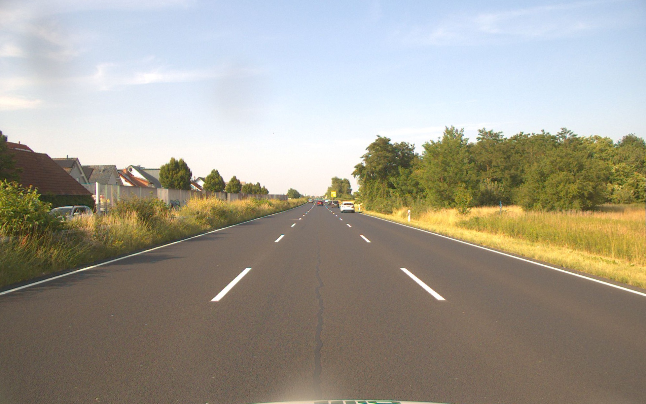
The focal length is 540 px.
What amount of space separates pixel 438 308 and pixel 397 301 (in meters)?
0.69

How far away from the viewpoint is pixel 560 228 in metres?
26.1

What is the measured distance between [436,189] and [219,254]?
54.5 m

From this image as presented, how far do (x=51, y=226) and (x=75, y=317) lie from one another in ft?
20.5

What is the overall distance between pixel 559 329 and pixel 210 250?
11953 mm

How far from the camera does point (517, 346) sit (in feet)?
19.2

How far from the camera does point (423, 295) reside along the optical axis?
8.89m

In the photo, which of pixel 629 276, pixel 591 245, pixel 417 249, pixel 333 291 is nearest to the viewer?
pixel 333 291

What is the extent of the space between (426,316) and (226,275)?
5.17 m

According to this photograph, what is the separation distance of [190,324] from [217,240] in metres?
14.1

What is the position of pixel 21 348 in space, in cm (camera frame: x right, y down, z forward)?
(-318, 148, 563)

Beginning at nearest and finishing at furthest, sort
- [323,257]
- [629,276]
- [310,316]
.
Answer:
1. [310,316]
2. [629,276]
3. [323,257]

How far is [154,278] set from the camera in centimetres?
1056

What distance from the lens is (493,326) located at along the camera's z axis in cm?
667

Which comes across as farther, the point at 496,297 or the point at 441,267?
the point at 441,267

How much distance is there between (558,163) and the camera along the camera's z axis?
53.3m

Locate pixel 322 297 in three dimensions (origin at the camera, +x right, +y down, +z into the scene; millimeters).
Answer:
(-92, 1477, 8531)

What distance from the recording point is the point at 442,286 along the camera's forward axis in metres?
9.76

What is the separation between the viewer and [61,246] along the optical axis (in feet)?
42.3

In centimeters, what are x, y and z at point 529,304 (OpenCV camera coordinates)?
(302, 151, 817)

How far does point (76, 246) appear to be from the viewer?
43.4 ft

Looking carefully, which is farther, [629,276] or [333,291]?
[629,276]

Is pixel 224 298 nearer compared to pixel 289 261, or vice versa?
pixel 224 298
